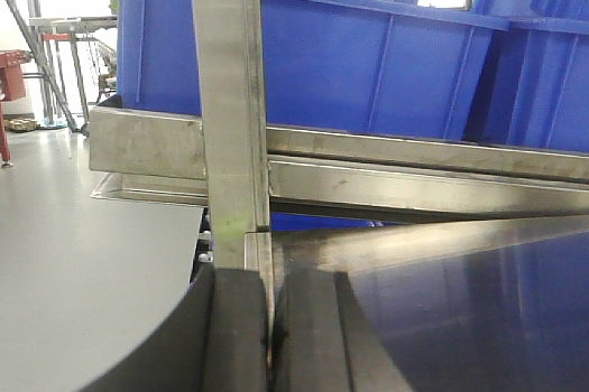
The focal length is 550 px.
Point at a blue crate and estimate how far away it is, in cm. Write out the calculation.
Location: (559, 98)
Edge pixels: (553, 147), (565, 19)
Size in pixels = √((565 − 553)² + (147 − 19)²) = 129 px
True size ≈ 14.5 cm
Distance from the camera = focal length × true size / size in pixels = 550 × 14.5 / 129 = 61.8 cm
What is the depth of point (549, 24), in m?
0.604
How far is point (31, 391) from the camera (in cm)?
127.7
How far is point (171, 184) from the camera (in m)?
0.635
